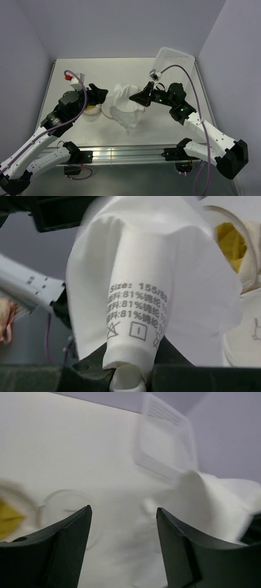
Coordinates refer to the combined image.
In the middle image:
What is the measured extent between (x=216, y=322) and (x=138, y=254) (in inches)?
3.88

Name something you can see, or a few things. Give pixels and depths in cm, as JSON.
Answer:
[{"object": "bra", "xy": [154, 253], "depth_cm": 9.7}]

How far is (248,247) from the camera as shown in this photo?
41.7 centimetres

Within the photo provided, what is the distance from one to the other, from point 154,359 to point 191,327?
7.5 centimetres

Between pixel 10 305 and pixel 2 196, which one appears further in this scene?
pixel 10 305

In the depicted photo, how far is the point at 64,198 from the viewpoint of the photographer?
20.8 centimetres

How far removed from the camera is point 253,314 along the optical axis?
1.404ft

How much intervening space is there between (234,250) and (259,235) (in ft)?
0.199

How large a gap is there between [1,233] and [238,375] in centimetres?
80.4

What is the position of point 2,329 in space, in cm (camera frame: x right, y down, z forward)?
(-41.0, 11.3, 83.7)

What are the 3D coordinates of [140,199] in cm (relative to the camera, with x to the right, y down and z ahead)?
(0.5, -4.9, 12.8)

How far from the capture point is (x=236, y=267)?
44.3 cm

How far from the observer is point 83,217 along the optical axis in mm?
212

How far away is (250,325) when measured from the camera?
16.49 inches

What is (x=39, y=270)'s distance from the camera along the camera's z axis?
2.706ft

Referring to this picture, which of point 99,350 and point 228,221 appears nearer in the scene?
point 99,350

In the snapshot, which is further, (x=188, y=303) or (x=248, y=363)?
(x=248, y=363)

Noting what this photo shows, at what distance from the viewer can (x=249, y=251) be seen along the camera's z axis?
0.417 metres
